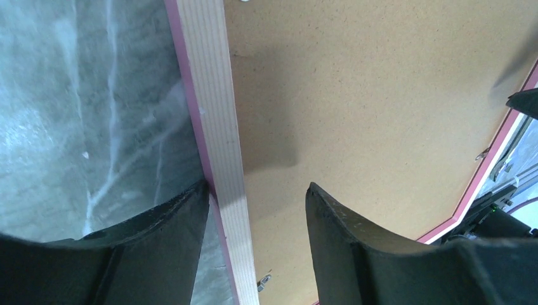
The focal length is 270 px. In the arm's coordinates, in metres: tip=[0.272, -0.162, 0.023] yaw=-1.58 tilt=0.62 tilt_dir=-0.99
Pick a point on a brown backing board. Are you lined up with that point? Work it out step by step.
Brown backing board: at (376, 82)
Where the gripper would land if lowered straight down: (248, 175)
Gap right in the picture ≈ 0.089 m
Gap up in the picture ≈ 0.043 m
Picture right, in the arm's axes = (cos(yaw), sin(yaw)) = (cos(-1.58), sin(-1.58)) = (-0.009, -1.000)
Picture up, in the arm's axes = (-sin(yaw), cos(yaw)) = (1.000, -0.009)
Move = gap right × picture right + gap up × picture up = 0.089 × (-0.009, -1.000) + 0.043 × (1.000, -0.009) = (0.042, -0.089) m
New position = tip + move = (0.272, -0.162) + (0.042, -0.089) = (0.314, -0.251) m
Length of the move = √(0.042² + (-0.089)²) = 0.098 m
Lined up (within 0.02 m)? 0.098 ≥ 0.02, so no
